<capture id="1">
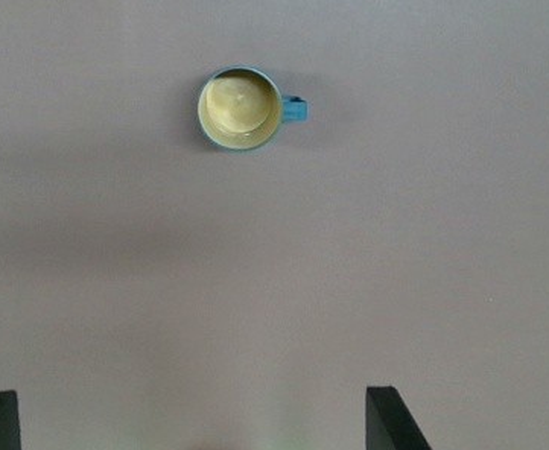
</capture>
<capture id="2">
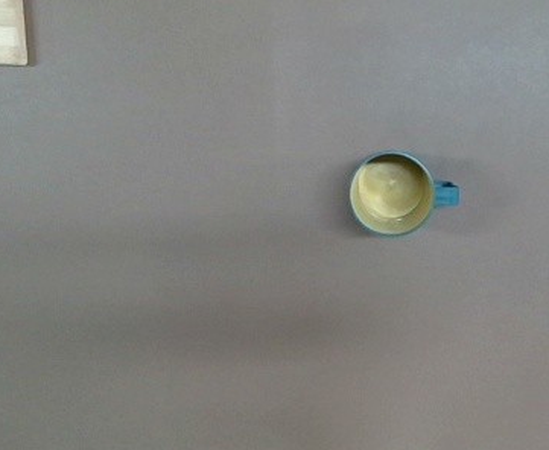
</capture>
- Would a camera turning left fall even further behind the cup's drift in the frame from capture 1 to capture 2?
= yes
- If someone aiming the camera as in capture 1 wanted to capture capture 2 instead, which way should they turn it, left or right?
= left
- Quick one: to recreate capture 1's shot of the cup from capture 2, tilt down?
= yes
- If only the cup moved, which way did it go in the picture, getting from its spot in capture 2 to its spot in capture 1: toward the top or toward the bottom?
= toward the top
